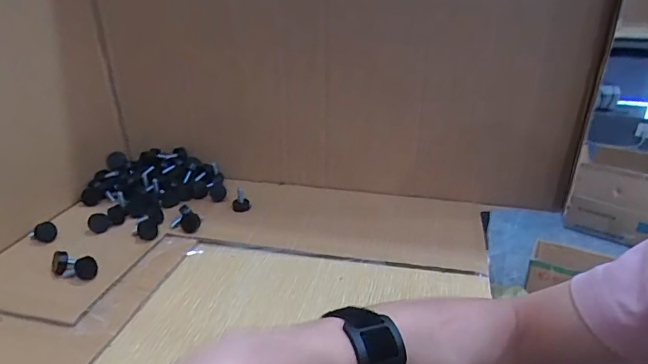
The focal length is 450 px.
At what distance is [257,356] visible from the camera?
24.4 centimetres

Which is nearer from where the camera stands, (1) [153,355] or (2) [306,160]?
(1) [153,355]

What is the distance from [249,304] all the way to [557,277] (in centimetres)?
118.3

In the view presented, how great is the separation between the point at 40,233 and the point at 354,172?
467mm

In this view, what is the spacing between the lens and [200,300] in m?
0.500

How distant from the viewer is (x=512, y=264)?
1.917 metres

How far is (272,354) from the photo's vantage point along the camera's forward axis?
0.249 meters

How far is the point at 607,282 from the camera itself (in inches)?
12.07

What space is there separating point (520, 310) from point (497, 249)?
171.9 cm

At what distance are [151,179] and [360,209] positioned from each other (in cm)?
32.9

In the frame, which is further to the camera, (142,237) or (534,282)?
(534,282)

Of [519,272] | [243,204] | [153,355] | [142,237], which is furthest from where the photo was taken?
[519,272]

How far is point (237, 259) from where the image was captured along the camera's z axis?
1.890ft

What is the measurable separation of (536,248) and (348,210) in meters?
1.304

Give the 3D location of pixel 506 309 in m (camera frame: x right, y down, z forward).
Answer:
(0.141, 0.098, 0.345)

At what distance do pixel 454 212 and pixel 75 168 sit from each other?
1.860 feet

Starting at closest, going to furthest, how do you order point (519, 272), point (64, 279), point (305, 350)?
point (305, 350), point (64, 279), point (519, 272)

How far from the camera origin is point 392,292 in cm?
51.2

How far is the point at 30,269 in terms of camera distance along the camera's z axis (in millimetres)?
532

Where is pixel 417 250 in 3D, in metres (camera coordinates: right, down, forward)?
(0.117, 0.085, 0.563)

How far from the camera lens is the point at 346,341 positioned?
10.67 inches

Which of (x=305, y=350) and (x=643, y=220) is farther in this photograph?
(x=643, y=220)

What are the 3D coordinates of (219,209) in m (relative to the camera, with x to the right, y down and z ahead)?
(-0.156, 0.041, 0.666)
